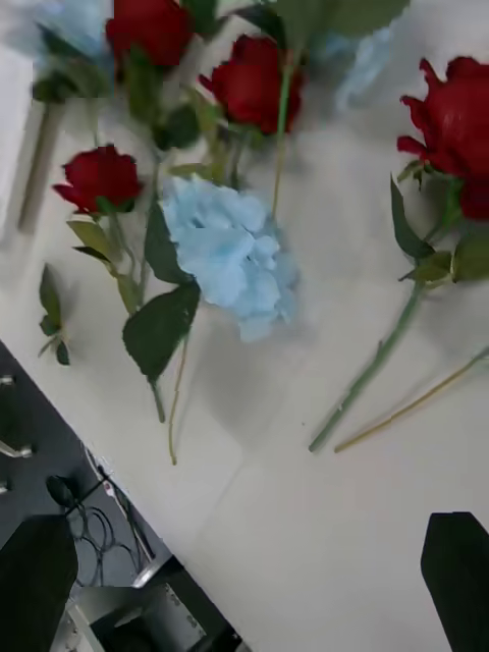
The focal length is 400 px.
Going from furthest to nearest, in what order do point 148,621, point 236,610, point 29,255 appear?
point 29,255 → point 148,621 → point 236,610

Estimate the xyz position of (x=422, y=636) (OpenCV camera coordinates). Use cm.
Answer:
(14.5, 24.4, 31.3)

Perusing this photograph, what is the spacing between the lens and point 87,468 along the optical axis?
1773 millimetres

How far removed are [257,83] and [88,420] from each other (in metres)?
0.454

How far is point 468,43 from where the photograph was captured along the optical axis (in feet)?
0.899

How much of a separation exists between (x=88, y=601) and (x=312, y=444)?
0.322m

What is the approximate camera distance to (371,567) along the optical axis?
1.094 feet

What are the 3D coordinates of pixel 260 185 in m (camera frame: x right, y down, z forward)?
(0.019, -0.132, 0.373)

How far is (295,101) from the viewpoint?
0.329 metres

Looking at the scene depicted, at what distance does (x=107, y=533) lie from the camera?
1704 millimetres

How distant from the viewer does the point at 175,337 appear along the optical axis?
0.996 ft

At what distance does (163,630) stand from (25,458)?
1862 mm

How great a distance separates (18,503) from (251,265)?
240.1 cm

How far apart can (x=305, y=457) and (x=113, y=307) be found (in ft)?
0.969

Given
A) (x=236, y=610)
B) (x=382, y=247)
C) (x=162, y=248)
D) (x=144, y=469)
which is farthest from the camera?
(x=144, y=469)

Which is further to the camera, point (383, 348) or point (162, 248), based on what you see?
point (162, 248)

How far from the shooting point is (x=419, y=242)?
0.270 metres

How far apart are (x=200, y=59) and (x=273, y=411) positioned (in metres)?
0.361

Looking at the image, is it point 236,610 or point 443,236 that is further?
point 236,610

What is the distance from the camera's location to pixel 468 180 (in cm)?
24.7

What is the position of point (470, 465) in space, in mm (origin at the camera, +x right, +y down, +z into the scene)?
(167, 100, 287)

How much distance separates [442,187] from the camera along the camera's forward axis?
0.944 ft
